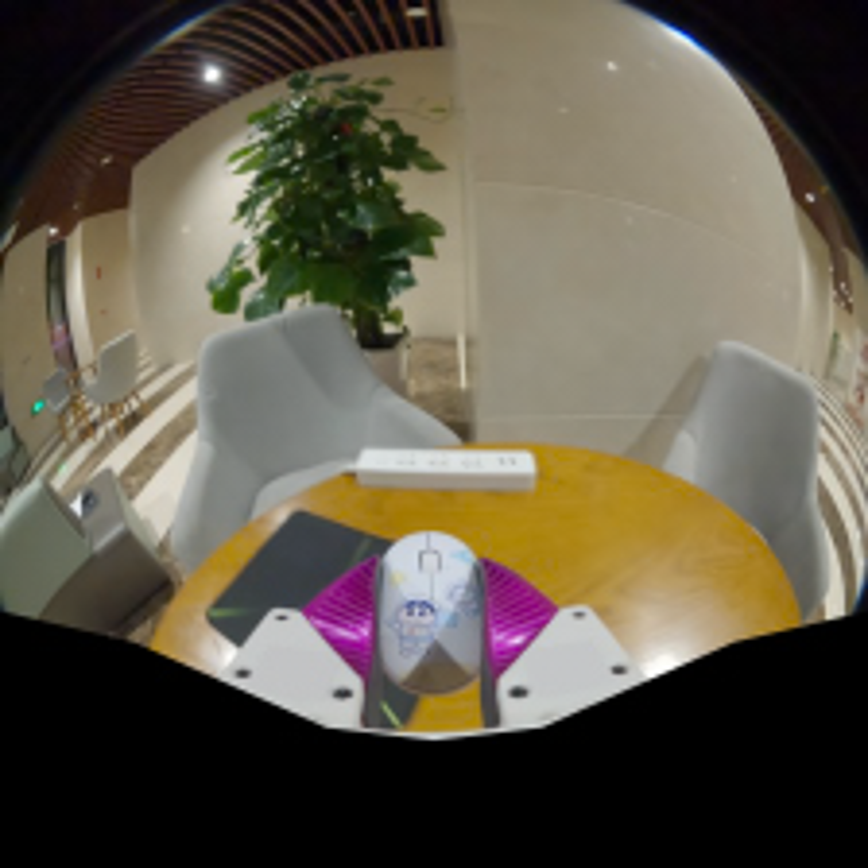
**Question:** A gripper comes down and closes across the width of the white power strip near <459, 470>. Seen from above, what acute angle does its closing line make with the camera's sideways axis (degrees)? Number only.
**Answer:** 84

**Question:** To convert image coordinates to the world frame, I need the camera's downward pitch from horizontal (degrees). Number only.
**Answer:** 34

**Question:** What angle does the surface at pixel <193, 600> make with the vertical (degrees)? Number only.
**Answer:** 90

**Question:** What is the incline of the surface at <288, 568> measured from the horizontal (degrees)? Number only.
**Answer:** 0

